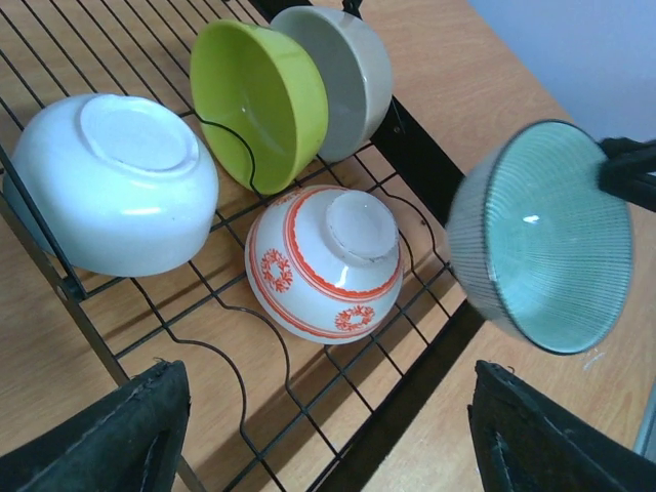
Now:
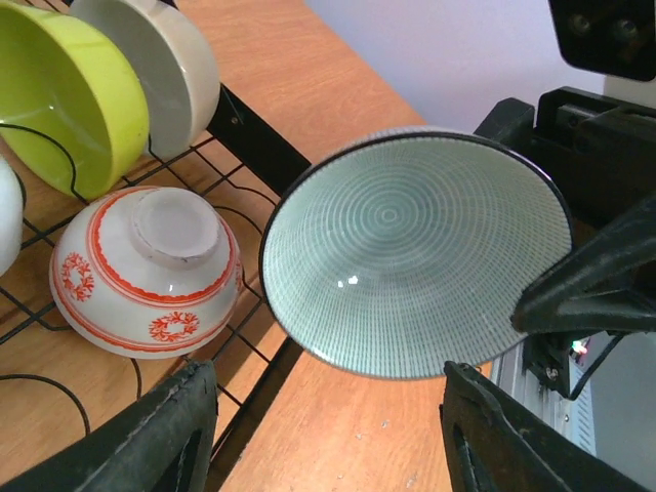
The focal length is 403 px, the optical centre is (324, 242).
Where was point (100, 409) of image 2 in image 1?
[253, 382]
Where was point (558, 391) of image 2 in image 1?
out of view
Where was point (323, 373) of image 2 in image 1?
[451, 395]
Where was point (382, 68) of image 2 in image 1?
[547, 75]
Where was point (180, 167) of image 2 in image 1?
[338, 170]
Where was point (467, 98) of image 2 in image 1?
[651, 114]
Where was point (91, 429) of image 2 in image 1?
[244, 400]
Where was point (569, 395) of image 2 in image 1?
out of view
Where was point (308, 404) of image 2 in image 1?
[433, 423]
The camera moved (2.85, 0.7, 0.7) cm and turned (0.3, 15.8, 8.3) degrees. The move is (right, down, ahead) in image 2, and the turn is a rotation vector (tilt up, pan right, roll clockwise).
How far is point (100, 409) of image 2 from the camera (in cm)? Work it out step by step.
Same point in image 1: (253, 382)
Lens distortion: small
Without the rotation = (253, 382) rotated by (-0.3, -15.8, -8.3) degrees = (154, 415)
Shift in x = 154 - 100 = 54 px
Pixels from centre = 154 - 324 = -170 px
Depth = (focal length * move right - pixels from centre * move ahead) / shift = (403 * 2.85 - (-170) * 0.7) / 54 = (1148.55 - (-119)) / 54 = 1267.55 / 54 = 23.5 cm
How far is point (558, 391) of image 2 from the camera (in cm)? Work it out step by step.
Same point in image 1: out of view, so can't triangulate
Depth ~ 48.1 cm
